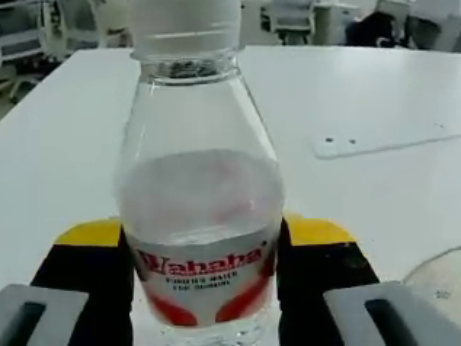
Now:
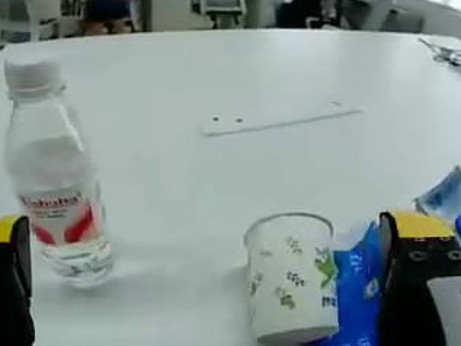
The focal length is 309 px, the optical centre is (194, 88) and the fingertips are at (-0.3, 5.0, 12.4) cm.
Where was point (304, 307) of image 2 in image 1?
out of view
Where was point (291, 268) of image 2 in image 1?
out of view
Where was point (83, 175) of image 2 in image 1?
[271, 207]
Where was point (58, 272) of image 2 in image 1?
out of view
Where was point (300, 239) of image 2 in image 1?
out of view
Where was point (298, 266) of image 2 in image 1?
out of view
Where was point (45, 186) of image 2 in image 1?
[205, 234]
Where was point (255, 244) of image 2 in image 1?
[426, 283]
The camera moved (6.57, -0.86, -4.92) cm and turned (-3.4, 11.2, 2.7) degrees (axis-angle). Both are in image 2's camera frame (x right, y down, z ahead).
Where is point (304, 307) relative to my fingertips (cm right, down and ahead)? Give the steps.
Same point in image 1: out of view, so can't triangulate
Depth by eye ≈ 13.3 cm
Right of the camera ≈ 6.2 cm
Down from the camera ≈ 12.3 cm
Offset = (right, down, depth) − fingertips = (6.2, 12.3, 13.3) − (-0.3, 5.0, 12.4) = (6.5, 7.3, 0.9) cm
If I closed now, would that point be between the fingertips? no
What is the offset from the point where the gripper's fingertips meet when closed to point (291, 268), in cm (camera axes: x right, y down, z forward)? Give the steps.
Same point in image 1: out of view, so can't triangulate
Depth by eye ≈ 15.5 cm
Right of the camera ≈ 5.8 cm
Down from the camera ≈ 10.8 cm
Offset = (right, down, depth) − fingertips = (5.8, 10.8, 15.5) − (-0.3, 5.0, 12.4) = (6.1, 5.8, 3.1) cm
If I closed now, would that point be between the fingertips? no
